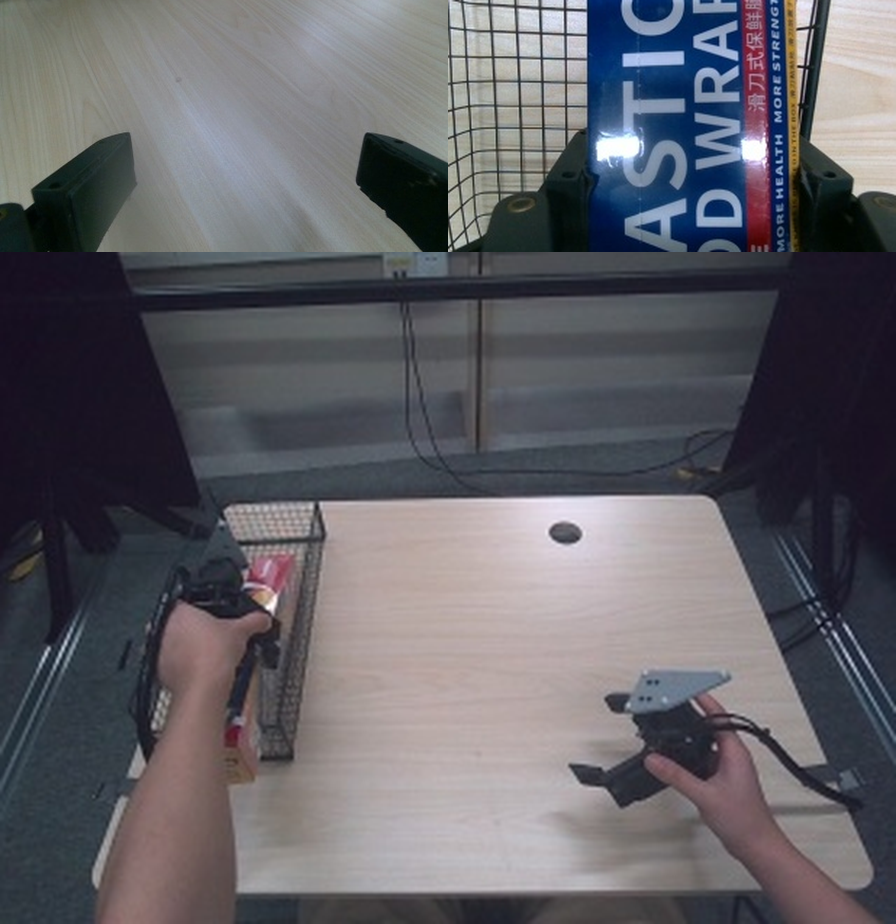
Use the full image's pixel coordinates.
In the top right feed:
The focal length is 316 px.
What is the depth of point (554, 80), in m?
0.173
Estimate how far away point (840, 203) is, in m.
0.073
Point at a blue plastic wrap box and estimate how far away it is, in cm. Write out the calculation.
Location: (686, 121)
Endpoints: (587, 127), (798, 127)
Size in the image = 798 - 587 = 211 px
Actual size ≈ 5.1 cm
Depth = focal length * actual size / size in the image = 316 * 5.1 / 211 = 7.6 cm
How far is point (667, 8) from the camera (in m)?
0.073
